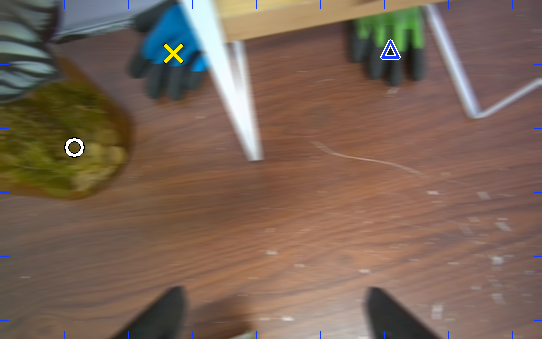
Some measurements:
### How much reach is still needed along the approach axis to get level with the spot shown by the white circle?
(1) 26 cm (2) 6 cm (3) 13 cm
(3) 13 cm

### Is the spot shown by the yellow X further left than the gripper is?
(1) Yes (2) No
(1) Yes

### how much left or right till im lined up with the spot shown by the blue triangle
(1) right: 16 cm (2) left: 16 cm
(1) right: 16 cm

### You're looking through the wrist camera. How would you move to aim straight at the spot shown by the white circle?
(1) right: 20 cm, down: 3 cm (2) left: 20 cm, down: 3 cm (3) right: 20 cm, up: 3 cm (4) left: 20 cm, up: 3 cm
(4) left: 20 cm, up: 3 cm

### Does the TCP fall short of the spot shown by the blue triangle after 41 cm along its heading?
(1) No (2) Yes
(1) No

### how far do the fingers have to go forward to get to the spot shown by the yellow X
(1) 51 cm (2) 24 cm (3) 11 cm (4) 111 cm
(2) 24 cm

